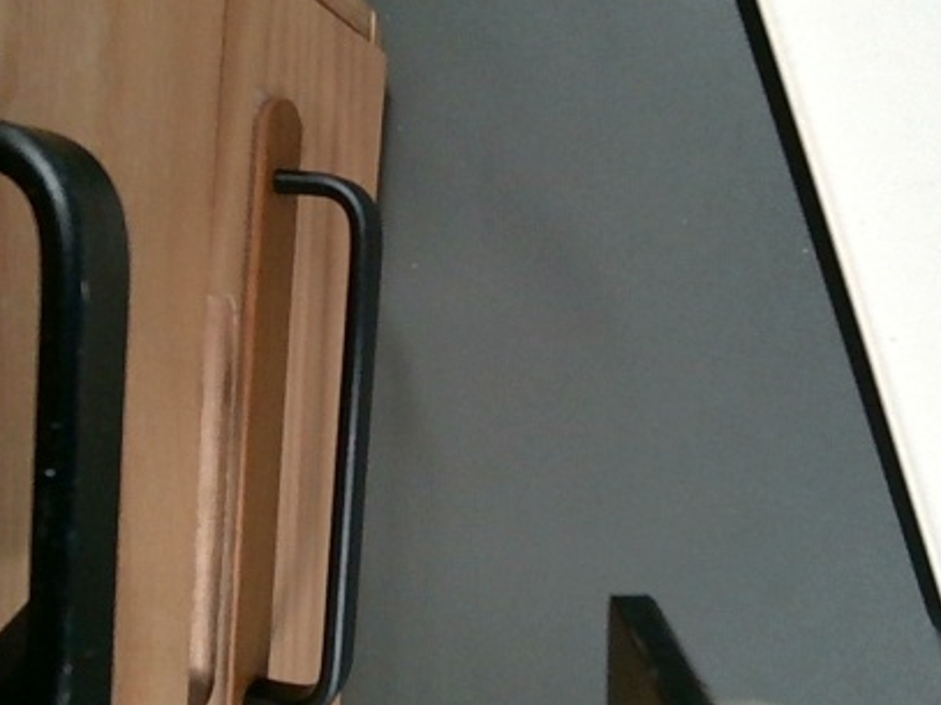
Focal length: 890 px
Quick one: fingertip distance to the thin black handle at pixel (77, 444)? Give it in centimetres.
=> ~5.8 cm
